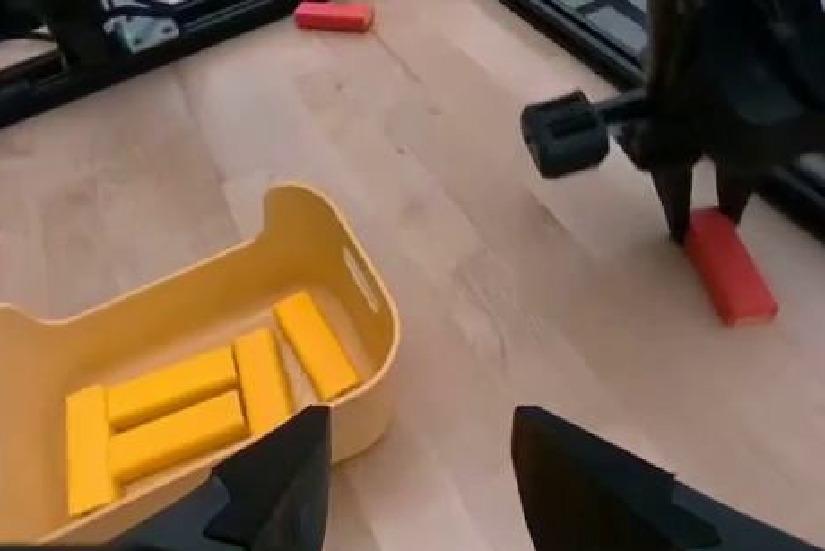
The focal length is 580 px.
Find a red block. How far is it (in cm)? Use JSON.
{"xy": [746, 306], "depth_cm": 29.5}
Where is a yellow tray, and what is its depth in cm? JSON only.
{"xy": [24, 359], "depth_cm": 30.6}
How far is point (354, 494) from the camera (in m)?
0.286
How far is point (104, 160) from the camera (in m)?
0.486
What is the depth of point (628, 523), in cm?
6.7
